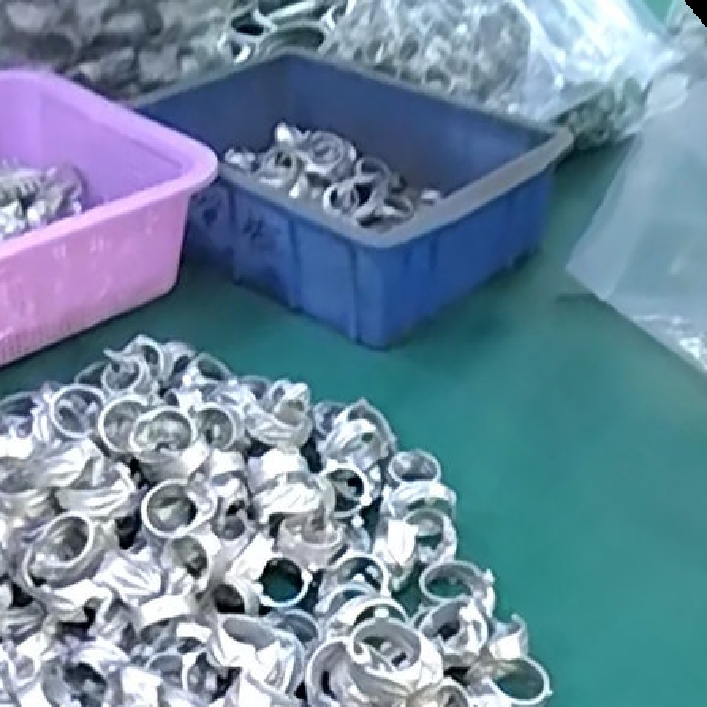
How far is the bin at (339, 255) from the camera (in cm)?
62.5
